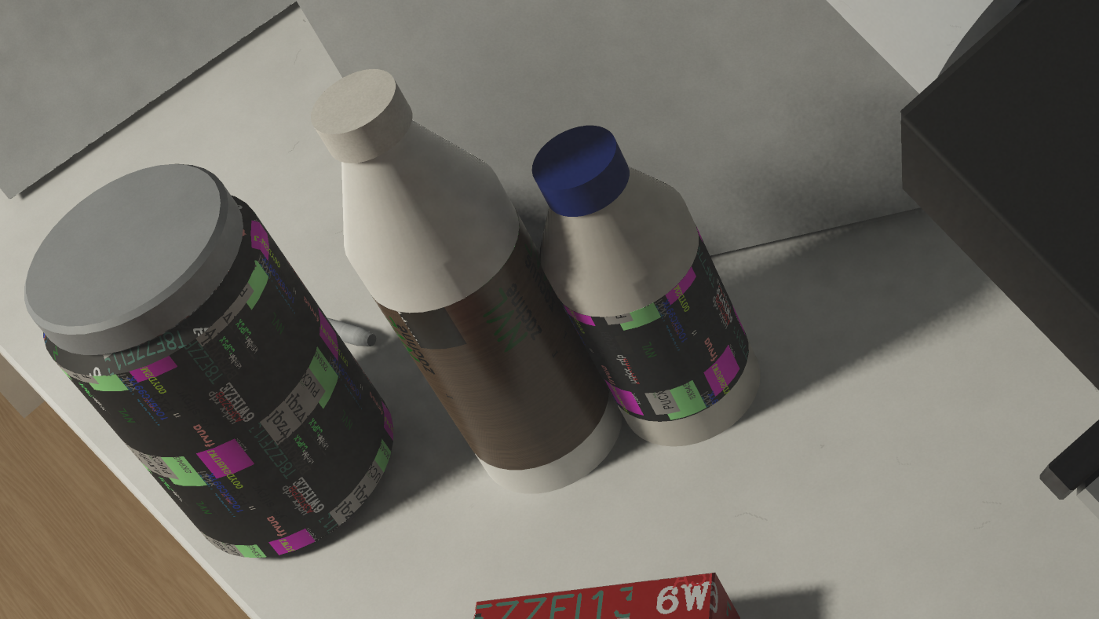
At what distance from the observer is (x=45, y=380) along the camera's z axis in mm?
855

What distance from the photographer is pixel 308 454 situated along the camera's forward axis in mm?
691

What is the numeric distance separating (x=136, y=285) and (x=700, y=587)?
21.7 centimetres

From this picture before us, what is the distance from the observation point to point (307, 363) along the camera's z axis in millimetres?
681

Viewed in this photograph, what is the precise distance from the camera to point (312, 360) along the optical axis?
2.242ft

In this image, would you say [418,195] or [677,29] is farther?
[677,29]

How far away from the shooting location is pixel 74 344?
64.2cm

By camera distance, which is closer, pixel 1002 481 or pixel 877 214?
pixel 1002 481

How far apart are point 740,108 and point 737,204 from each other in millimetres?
48

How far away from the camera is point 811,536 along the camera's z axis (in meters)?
0.635

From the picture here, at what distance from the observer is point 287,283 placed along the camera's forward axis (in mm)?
676

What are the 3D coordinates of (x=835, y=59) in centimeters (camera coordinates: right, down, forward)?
(10.2, -8.9, 66.6)

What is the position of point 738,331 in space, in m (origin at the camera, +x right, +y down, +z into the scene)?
(0.068, 0.008, 0.673)

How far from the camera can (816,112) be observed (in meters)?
0.685

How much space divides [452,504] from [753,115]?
7.25 inches

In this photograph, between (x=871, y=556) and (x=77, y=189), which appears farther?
(x=77, y=189)

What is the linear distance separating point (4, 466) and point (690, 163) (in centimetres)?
128.2

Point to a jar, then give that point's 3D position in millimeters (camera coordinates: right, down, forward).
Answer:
[209, 360], at (-118, 18, 647)
